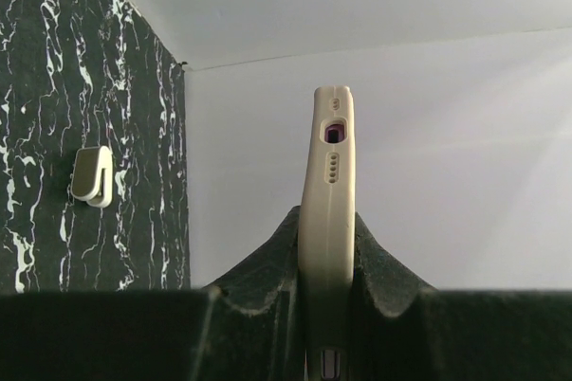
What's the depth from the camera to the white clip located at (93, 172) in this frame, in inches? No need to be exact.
17
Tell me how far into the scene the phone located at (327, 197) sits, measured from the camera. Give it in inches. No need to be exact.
4
